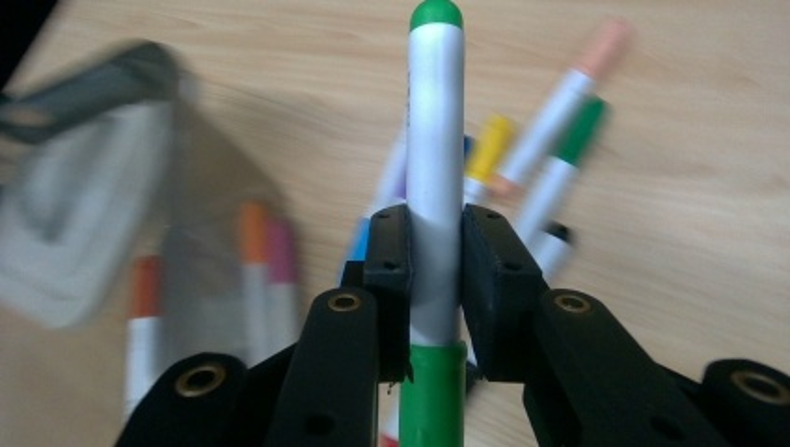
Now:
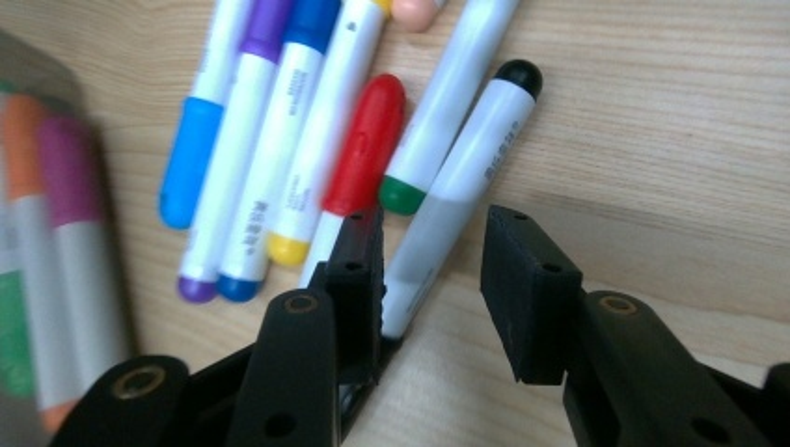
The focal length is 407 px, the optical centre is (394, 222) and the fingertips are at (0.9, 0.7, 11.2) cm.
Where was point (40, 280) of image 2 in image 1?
[260, 320]
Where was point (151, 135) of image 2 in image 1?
[332, 234]
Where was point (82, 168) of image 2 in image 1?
[280, 247]
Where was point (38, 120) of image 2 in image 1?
[264, 217]
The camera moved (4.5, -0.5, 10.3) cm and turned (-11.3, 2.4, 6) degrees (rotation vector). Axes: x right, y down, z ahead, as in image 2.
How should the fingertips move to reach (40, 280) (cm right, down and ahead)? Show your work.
In image 1: (260, 320)
Lens distortion: small
Without the rotation = (260, 320) rotated by (11.3, -2.4, -6) degrees = (252, 253)
Shift in x = 252 - 40 = 212 px
Pixels from centre = 252 - 394 = -142 px
Depth = (focal length × move right - pixels from centre × move ahead) / shift = (407 × 4.5 - (-142) × 10.3) / 212 = (1831.5 - (-1462.6)) / 212 = 3294.1 / 212 = 15.5 cm
Right of the camera ≈ -13.7 cm
Down from the camera ≈ 2.2 cm
From the fingertips = (right, down, depth) - fingertips = (-13.7, 2.2, 15.5) - (0.9, 0.7, 11.2) = (-14.6, 1.5, 4.3) cm
Would closing now pinch that exact spot? no
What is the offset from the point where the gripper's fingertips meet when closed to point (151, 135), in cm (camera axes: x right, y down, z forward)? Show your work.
In image 1: (332, 234)
Lens distortion: small
Without the rotation = (332, 234) rotated by (11.3, -2.4, -6) degrees = (311, 161)
Shift in x = 311 - 151 = 160 px
Pixels from centre = 311 - 394 = -83 px
Depth = (focal length × move right - pixels from centre × move ahead) / shift = (407 × 4.5 - (-83) × 10.3) / 160 = (1831.5 - (-854.9)) / 160 = 2686.4 / 160 = 16.8 cm
Right of the camera = (x - centre x) × depth / focal length = (151 - 394) × 16.8 / 407 = -10.0 cm
Down from the camera = (y - centre y) × depth / focal length = (135 - 222) × 16.8 / 407 = -3.6 cm
From the fingertips = (right, down, depth) - fingertips = (-10.0, -3.6, 16.8) - (0.9, 0.7, 11.2) = (-10.9, -4.3, 5.6) cm
Would closing now pinch that exact spot? no
